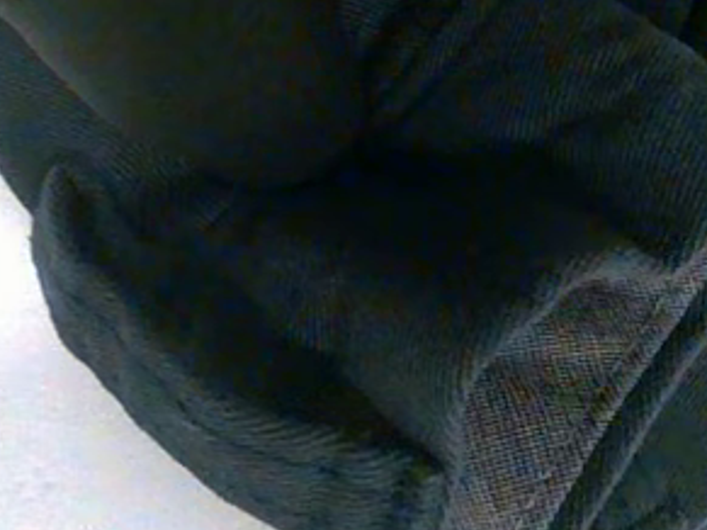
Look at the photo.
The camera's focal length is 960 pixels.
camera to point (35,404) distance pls About 98mm.
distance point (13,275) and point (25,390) About 12mm.
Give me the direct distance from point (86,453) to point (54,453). About 3mm.
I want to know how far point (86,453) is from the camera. About 98mm.
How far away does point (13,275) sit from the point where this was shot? About 99mm.
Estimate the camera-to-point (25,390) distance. About 98mm.
